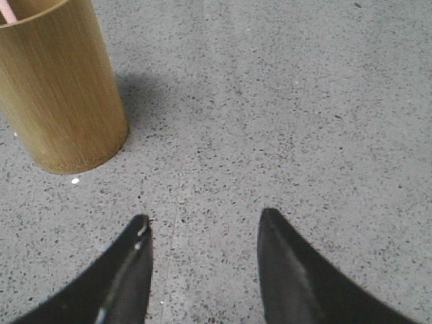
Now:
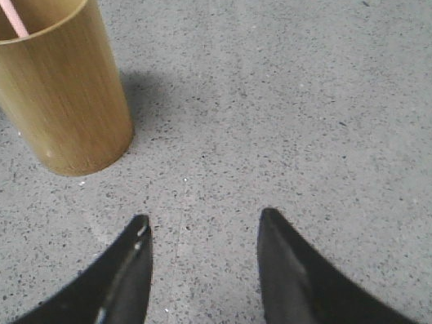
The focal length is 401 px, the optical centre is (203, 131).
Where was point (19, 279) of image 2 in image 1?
[9, 276]
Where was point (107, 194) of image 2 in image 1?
[101, 190]
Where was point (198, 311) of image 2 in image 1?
[193, 302]
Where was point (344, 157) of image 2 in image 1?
[340, 149]
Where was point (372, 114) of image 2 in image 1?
[368, 107]
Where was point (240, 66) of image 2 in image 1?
[235, 66]
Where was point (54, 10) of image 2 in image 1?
[46, 3]
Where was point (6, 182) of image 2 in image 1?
[0, 182]
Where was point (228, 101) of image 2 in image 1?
[223, 99]
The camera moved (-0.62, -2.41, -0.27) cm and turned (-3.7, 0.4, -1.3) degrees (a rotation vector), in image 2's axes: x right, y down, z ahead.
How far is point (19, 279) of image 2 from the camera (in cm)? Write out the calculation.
Match in image 1: (9, 276)
Lens distortion: small
Without the rotation = (9, 276) rotated by (3.7, -0.4, 1.3) degrees = (7, 243)
Parallax in y = 243 - 279 = -36 px
Pixels from centre = 243 - 131 = 112 px
Depth = (focal length * move down - pixels from centre * move ahead) / parallax = (401 * (-2.41) - 112 * (-0.27)) / (-36) = (-966.41 - (-30.24)) / (-36) = -936.17 / (-36) = 26.0 cm
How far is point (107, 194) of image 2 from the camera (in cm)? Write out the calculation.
Match in image 1: (101, 190)
Lens distortion: small
Without the rotation = (101, 190) rotated by (3.7, -0.4, 1.3) degrees = (98, 162)
Parallax in y = 162 - 194 = -32 px
Pixels from centre = 162 - 131 = 31 px
Depth = (focal length * move down - pixels from centre * move ahead) / parallax = (401 * (-2.41) - 31 * (-0.27)) / (-32) = (-966.41 - (-8.37)) / (-32) = -958.04 / (-32) = 29.9 cm
